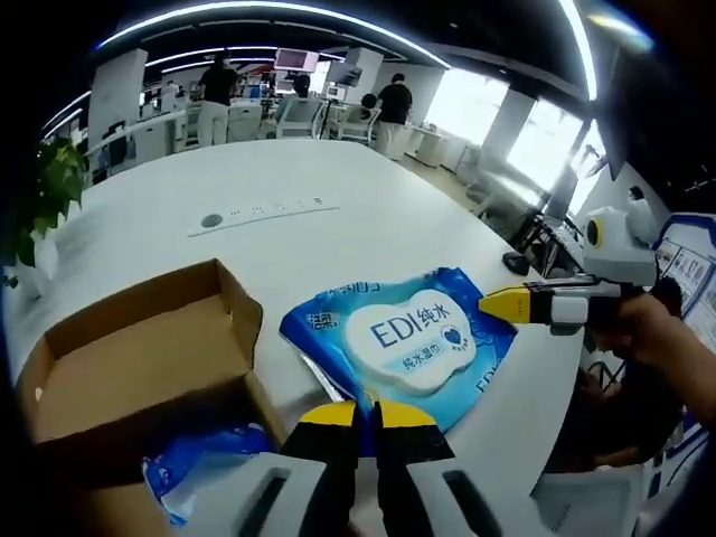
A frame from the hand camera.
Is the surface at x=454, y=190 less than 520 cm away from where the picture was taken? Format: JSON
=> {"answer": true}
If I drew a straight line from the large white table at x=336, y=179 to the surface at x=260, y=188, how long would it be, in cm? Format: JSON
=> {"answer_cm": 19.9}
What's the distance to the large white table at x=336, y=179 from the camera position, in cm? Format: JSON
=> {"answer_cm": 54.7}
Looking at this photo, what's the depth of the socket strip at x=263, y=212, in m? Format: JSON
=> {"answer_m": 0.375}
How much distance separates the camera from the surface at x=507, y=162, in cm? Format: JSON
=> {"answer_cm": 304.4}
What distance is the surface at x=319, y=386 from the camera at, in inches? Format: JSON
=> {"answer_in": 8.2}
